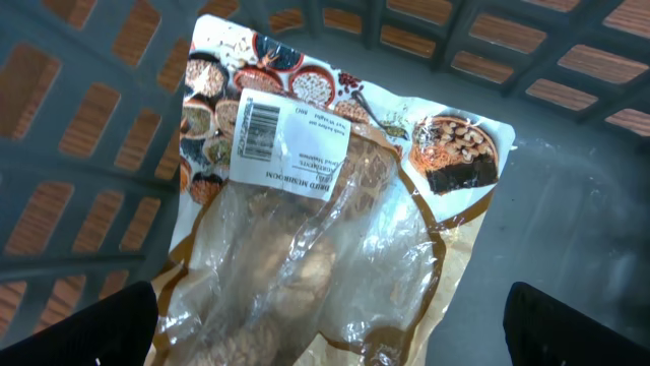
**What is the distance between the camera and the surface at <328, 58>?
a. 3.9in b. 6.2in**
b.

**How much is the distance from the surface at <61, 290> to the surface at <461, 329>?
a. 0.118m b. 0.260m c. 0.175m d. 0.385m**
c.

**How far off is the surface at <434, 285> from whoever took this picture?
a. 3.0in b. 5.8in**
b.

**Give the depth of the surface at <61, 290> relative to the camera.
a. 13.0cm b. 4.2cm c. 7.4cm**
a.

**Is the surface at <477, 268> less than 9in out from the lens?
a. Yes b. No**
a.

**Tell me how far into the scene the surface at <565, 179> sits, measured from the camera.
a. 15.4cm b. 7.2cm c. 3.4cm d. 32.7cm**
a.

